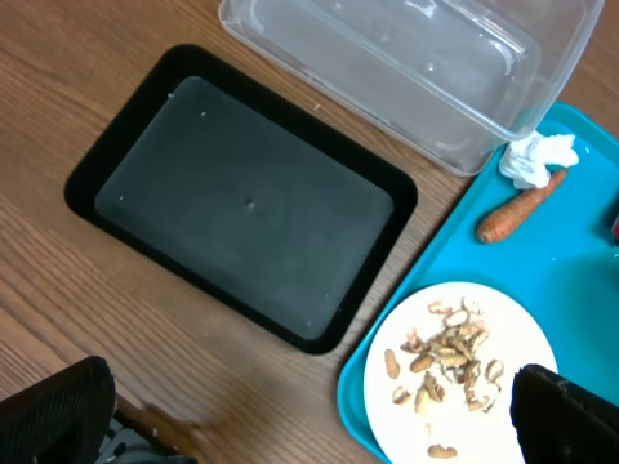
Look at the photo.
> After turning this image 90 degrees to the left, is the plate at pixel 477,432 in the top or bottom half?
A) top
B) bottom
A
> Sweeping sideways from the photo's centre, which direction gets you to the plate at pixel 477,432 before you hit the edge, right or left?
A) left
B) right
B
